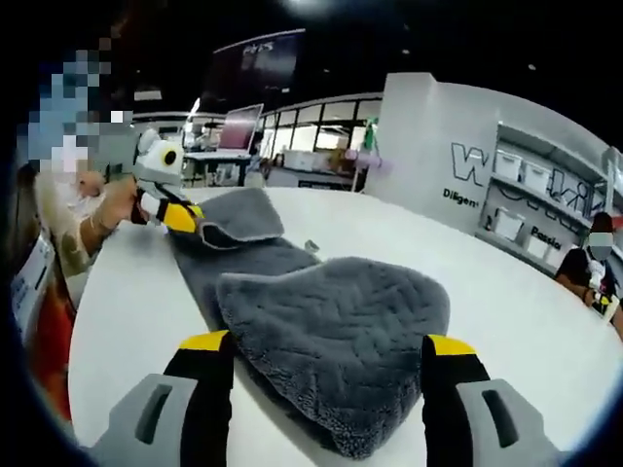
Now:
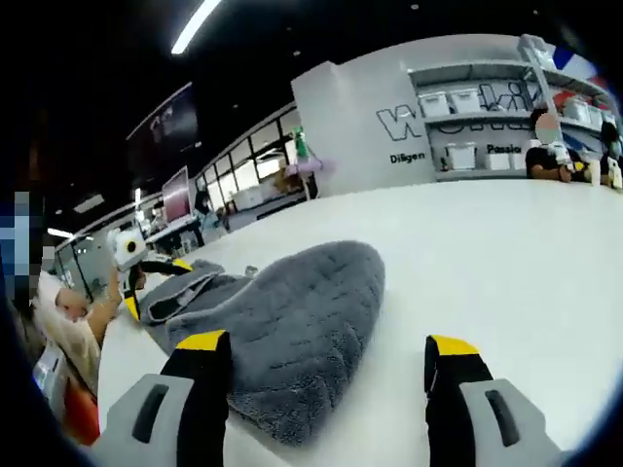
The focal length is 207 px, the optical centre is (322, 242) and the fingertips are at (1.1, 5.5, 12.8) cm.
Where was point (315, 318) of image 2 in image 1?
[397, 345]
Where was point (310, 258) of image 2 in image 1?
[393, 275]
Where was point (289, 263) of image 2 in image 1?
[368, 267]
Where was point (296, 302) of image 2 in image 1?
[375, 316]
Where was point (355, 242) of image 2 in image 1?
[437, 282]
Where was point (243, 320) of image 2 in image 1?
[312, 309]
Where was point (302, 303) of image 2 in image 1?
[381, 321]
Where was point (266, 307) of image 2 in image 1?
[336, 305]
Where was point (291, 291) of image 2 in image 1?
[365, 299]
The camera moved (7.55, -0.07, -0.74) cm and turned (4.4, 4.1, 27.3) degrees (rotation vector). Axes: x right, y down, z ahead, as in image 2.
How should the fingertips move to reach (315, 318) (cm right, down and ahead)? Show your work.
Match in image 1: (397, 345)
Lens distortion: too large to triangulate
Depth: about 13.1 cm
Right of the camera: about -0.5 cm
Down from the camera: about 5.1 cm
Offset = (right, down, depth) - fingertips = (-0.5, 5.1, 13.1) - (1.1, 5.5, 12.8) = (-1.6, -0.4, 0.3) cm
If I closed now, would that point be between the fingertips? yes
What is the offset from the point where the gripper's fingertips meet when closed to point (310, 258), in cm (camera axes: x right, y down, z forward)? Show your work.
Match in image 1: (393, 275)
Lens distortion: small
Corrected for the turn = (393, 275) rotated by (-4.4, -4.1, -27.3) degrees = (389, 257)
Parallax in x = 389 - 310 = 79 px
Pixels from centre = 389 - 322 = 67 px
Depth = (focal length * move right - pixels from centre * move ahead) / parallax = (207 * 7.55 - 67 * (-0.74)) / 79 = (1562.85 - (-49.58)) / 79 = 1612.43 / 79 = 20.4 cm
Right of the camera = (x - centre x) * depth / focal length = (310 - 322) * 20.4 / 207 = -1.2 cm
Down from the camera = (y - centre y) * depth / focal length = (258 - 242) * 20.4 / 207 = 1.6 cm
Offset = (right, down, depth) - fingertips = (-1.2, 1.6, 20.4) - (1.1, 5.5, 12.8) = (-2.3, -3.9, 7.6) cm
If I closed now, would that point be between the fingertips? no
